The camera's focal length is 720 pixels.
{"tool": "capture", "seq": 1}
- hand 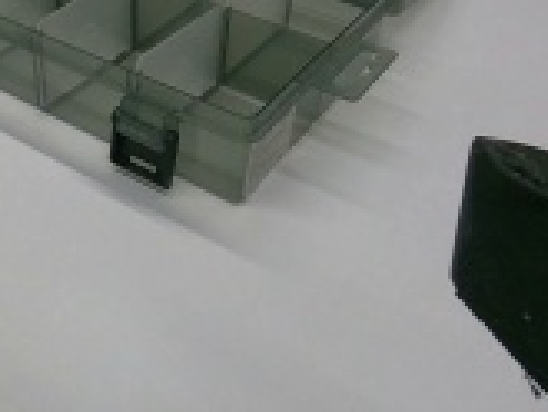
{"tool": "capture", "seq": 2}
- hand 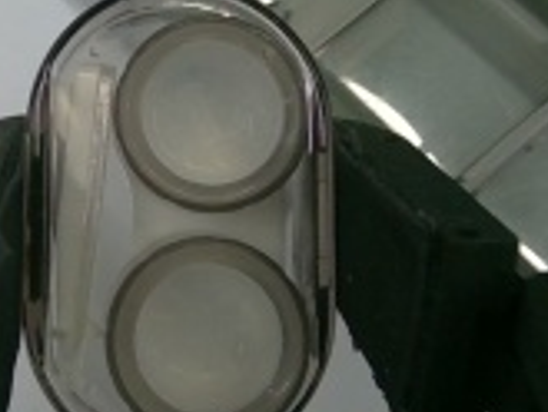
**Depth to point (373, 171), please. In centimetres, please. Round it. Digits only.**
8

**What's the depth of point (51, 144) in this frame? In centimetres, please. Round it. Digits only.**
8

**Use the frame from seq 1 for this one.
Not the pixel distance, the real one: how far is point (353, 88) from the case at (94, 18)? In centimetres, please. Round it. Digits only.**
11

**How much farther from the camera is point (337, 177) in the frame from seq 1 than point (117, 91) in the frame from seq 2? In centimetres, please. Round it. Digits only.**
21

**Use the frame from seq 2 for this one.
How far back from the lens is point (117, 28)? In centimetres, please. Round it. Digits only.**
8

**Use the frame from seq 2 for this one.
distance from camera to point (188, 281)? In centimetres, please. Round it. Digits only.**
8

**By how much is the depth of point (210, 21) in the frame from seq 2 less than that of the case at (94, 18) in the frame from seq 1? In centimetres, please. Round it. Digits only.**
21

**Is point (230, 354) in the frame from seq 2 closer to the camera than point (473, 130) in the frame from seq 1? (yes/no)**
Yes

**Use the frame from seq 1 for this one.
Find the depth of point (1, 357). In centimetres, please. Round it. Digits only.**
21

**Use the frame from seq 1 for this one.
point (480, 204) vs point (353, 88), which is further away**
point (353, 88)

